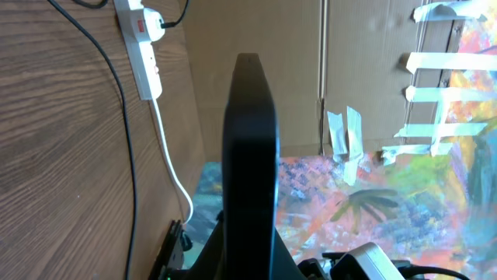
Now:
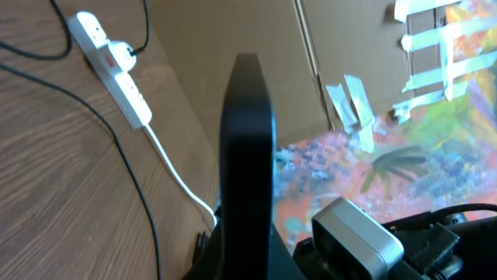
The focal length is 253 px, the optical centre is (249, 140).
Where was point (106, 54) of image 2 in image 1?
[139, 18]
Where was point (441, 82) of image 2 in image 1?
[430, 138]
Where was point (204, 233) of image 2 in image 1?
[179, 222]
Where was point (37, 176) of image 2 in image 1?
[46, 118]
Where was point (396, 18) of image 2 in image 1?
[407, 68]
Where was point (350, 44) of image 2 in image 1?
[360, 79]
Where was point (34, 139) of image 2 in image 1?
[52, 80]
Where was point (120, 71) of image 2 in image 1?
[147, 39]
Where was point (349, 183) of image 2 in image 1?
[323, 209]
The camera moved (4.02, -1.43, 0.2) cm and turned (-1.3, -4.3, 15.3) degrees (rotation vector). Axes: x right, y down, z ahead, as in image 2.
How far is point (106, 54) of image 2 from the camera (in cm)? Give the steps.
In image 1: (139, 18)
Lens distortion: small
With the camera's turn undone = (139, 18) rotated by (1.3, 4.3, -15.3) degrees = (132, 45)
Parallax in x = 132 - 106 = 26 px
Pixels from centre = 132 - 249 = -117 px
Depth = (focal length · move right - pixels from centre · move ahead) / parallax = (253 · 4.02 - (-117) · 0.2) / 26 = (1017.06 - (-23.4)) / 26 = 1040.46 / 26 = 40.0 cm
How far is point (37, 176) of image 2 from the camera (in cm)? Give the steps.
In image 1: (46, 118)
Lens distortion: small
With the camera's turn undone = (46, 118) rotated by (1.3, 4.3, -15.3) degrees = (76, 163)
Parallax in x = 76 - 37 = 39 px
Pixels from centre = 76 - 249 = -173 px
Depth = (focal length · move right - pixels from centre · move ahead) / parallax = (253 · 4.02 - (-173) · 0.2) / 39 = (1017.06 - (-34.6)) / 39 = 1051.66 / 39 = 27.0 cm
